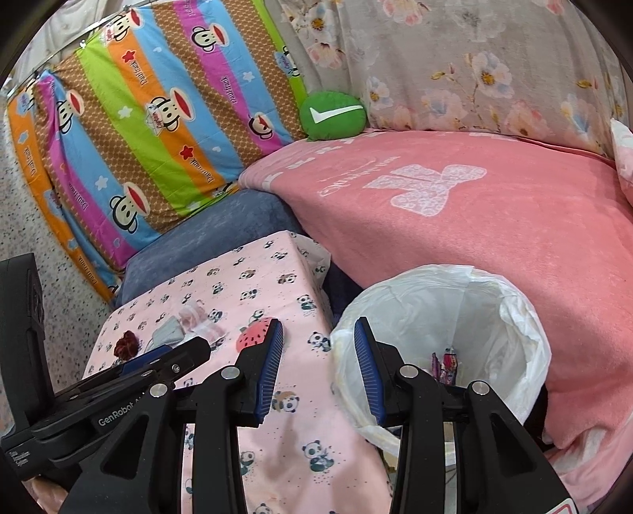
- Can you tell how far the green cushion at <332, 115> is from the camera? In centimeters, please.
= 109.7
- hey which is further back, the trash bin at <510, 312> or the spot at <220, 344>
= spot at <220, 344>
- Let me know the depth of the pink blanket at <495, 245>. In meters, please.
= 0.285
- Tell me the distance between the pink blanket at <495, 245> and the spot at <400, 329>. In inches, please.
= 7.9
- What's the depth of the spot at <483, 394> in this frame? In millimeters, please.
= 63
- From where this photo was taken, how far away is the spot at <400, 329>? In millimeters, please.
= 380
